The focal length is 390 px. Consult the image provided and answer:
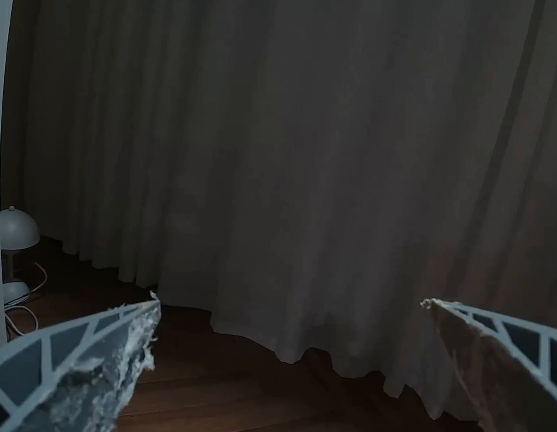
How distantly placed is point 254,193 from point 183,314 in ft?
1.72

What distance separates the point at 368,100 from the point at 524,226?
0.55 meters

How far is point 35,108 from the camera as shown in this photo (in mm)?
1502

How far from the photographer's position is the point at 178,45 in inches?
47.67

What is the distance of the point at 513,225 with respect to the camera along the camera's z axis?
3.235ft

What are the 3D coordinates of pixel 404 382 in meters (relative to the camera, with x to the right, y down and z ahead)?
(0.385, 0.520, 1.176)

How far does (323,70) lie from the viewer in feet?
3.53

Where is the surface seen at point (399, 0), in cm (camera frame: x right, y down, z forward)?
(32.5, -58.5, 98.7)

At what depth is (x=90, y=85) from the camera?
137.8cm

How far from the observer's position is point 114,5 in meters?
1.28

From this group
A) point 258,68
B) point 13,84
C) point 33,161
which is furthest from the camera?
point 33,161

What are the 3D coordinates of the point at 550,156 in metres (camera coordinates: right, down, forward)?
(0.701, -0.151, 0.918)

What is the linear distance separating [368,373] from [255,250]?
22.13 inches

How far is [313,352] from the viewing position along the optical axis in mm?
1344

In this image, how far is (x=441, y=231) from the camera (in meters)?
1.05

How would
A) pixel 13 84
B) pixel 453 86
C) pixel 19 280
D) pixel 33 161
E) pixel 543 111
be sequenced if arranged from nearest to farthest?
pixel 543 111, pixel 453 86, pixel 19 280, pixel 13 84, pixel 33 161

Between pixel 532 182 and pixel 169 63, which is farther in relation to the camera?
pixel 169 63

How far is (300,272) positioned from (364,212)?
0.27 meters

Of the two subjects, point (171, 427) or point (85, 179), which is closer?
point (171, 427)

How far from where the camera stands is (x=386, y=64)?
3.421 feet

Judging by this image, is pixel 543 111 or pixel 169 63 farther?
pixel 169 63

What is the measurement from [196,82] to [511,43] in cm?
90.8

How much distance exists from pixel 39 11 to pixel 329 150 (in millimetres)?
1283
